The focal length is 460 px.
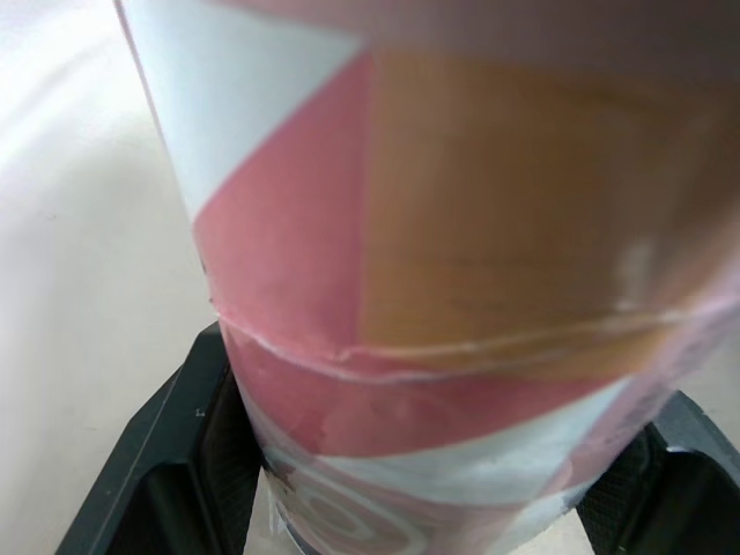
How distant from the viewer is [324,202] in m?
0.049

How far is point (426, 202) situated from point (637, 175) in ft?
0.078

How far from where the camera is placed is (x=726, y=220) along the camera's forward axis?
5.2 cm

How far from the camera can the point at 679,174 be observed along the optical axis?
0.167 feet

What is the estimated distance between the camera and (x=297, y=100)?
49 millimetres

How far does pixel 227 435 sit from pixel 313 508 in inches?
0.67

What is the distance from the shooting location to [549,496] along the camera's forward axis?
64mm

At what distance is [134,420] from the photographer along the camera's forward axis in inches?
2.49

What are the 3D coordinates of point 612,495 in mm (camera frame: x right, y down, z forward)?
(36, 32, 66)

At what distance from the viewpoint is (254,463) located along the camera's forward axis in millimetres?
74

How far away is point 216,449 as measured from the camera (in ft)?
0.201

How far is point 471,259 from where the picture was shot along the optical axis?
0.158ft

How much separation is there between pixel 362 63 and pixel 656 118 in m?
0.032

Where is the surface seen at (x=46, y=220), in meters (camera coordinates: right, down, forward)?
(-0.093, -0.016, 0.130)

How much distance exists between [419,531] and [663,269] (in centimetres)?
4.6

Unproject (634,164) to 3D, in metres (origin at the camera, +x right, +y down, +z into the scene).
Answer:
(0.029, -0.012, 0.049)

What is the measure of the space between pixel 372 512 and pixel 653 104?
0.197 ft
